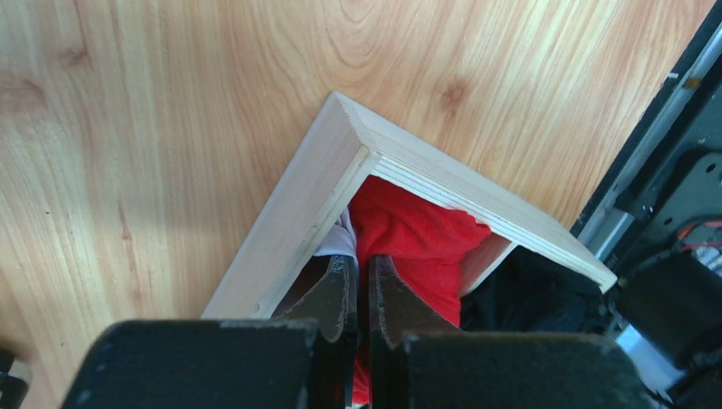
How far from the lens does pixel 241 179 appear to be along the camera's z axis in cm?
16.1

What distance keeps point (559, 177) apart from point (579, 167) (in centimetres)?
1.3

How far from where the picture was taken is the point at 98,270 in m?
0.17

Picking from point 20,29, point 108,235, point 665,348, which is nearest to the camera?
point 20,29

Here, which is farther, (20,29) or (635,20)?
(635,20)

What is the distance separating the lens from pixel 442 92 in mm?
161

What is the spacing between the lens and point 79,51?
121 millimetres

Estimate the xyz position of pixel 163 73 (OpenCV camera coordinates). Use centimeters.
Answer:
(-7.3, -4.8, 13.0)

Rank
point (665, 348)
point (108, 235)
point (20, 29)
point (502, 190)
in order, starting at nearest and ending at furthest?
point (20, 29)
point (108, 235)
point (502, 190)
point (665, 348)

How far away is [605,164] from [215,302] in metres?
0.23

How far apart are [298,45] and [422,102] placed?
58 millimetres

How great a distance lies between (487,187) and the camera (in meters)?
0.17

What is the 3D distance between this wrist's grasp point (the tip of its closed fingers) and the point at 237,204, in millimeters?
64

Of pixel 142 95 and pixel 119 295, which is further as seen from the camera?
pixel 119 295

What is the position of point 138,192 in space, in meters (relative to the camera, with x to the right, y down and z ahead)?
(-0.096, -0.007, 0.153)

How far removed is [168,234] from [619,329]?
0.36m

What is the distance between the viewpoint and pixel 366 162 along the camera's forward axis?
0.10 m

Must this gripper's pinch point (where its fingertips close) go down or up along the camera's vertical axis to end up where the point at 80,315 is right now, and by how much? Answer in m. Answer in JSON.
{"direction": "down", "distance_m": 0.036}

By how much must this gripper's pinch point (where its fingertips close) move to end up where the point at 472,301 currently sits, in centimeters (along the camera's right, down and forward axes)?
(5.0, 2.6, 2.1)

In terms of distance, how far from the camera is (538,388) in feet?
0.10

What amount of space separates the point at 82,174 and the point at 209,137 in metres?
0.05

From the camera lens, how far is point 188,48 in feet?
0.42

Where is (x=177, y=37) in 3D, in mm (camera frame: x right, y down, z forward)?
(-65, -58, 125)

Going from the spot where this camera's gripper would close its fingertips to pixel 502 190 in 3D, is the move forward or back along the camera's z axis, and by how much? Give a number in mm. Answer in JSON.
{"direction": "forward", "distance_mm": 41}

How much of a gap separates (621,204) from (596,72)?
112mm

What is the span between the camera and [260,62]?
0.14 meters

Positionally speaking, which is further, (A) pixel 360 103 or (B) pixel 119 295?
(B) pixel 119 295
